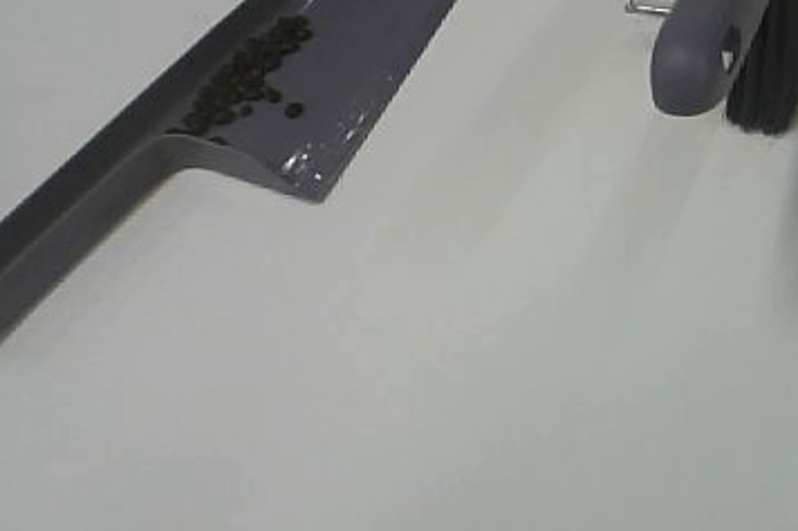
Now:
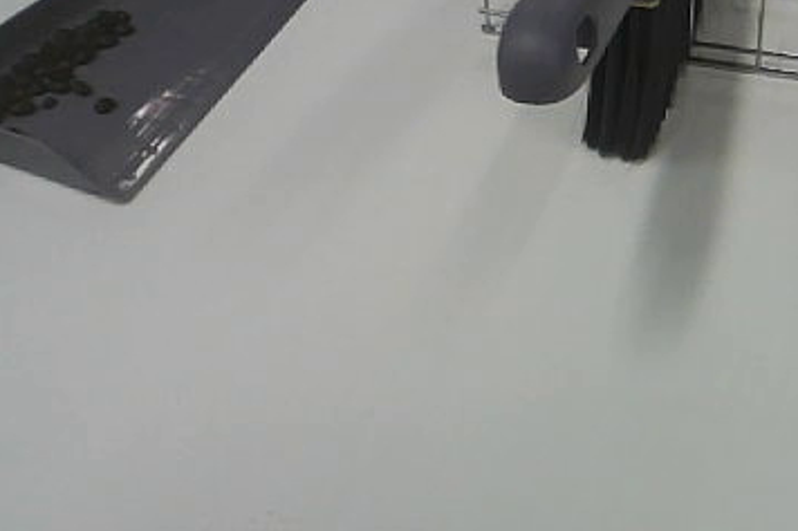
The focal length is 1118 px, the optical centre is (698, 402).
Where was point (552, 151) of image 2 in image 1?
[697, 129]
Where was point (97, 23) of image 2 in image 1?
[279, 30]
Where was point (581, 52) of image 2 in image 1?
[726, 57]
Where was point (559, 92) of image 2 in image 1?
[707, 104]
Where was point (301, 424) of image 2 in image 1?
[486, 405]
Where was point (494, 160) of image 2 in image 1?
[643, 142]
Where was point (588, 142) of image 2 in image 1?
[731, 118]
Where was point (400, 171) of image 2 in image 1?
[558, 158]
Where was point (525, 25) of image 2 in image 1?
[675, 39]
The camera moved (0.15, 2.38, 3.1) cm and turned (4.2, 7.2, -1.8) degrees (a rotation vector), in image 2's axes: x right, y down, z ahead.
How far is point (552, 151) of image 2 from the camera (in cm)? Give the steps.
In image 1: (697, 129)
Lens distortion: small
Without the rotation = (697, 129) rotated by (-4.2, -7.2, 1.8) degrees = (564, 211)
Shift in y = 211 − 151 = 60 px
Pixels from centre = 211 − 402 = -191 px
Depth = (focal length × move down − pixels from centre × move ahead) / shift = (1118 × 2.38 − (-191) × 3.1) / 60 = (2660.84 − (-592.1)) / 60 = 3252.94 / 60 = 54.2 cm
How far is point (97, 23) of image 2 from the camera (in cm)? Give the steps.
In image 1: (279, 30)
Lens distortion: too large to triangulate
Estimated depth ≈ 58.9 cm
